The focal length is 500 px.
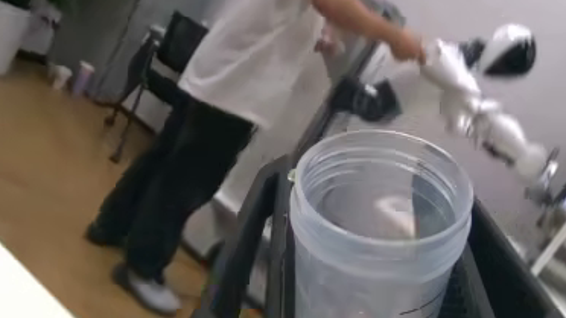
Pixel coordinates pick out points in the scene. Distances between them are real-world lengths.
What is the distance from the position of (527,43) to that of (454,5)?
4.293 ft

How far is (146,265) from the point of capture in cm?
166.0

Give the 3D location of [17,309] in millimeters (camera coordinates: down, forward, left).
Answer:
(130, 430, 227)

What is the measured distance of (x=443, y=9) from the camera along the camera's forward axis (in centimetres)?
296.4

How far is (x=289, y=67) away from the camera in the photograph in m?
1.468

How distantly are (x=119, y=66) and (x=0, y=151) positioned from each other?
130.2 cm

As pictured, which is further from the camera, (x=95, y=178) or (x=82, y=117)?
(x=82, y=117)

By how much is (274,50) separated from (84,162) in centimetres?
143.4

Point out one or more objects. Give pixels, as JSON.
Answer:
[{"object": "tube", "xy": [372, 279]}]

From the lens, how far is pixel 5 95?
107.16 inches

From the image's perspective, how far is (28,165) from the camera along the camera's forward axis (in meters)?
2.169

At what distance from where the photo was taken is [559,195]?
2.413 m

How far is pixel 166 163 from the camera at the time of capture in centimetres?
158.1

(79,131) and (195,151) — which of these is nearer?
(195,151)

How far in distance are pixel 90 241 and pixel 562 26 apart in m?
2.618

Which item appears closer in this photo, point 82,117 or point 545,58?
point 545,58

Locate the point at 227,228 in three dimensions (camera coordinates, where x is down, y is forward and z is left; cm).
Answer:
(29.4, 207.1, 22.8)

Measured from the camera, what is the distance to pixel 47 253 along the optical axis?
169.0 cm
